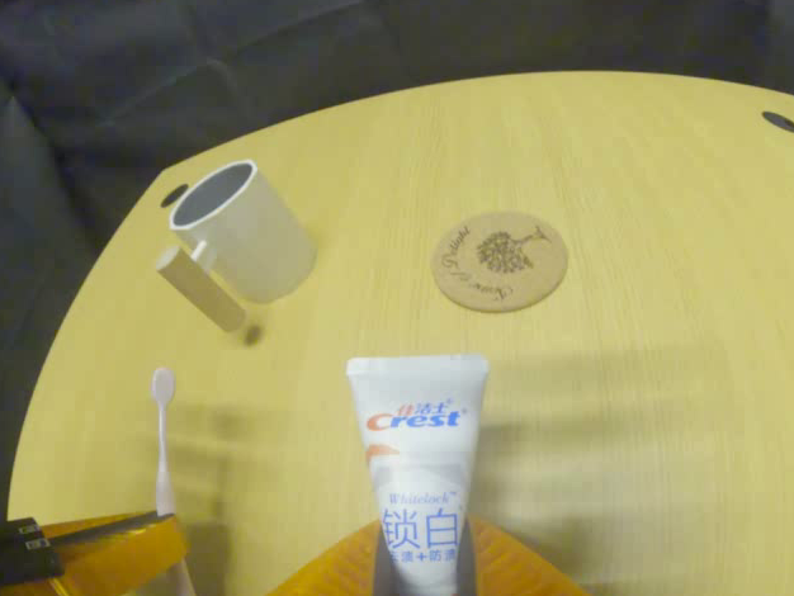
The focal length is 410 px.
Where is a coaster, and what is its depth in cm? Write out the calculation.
Position in the image: (501, 252)
Edges: (431, 261), (566, 261)
Size in pixels = 566 − 431 = 135 px
Actual size ≈ 9.2 cm
Distance from the camera = focal length × actual size ÷ size in pixels = 410 × 9.2 ÷ 135 = 27.9 cm
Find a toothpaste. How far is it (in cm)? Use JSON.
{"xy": [416, 395], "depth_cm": 11.1}
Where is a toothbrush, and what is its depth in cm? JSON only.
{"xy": [162, 386], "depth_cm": 19.1}
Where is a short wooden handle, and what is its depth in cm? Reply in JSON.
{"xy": [185, 274], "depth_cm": 21.1}
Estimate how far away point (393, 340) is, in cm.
26.0
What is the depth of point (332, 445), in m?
0.23
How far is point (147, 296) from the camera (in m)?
0.39
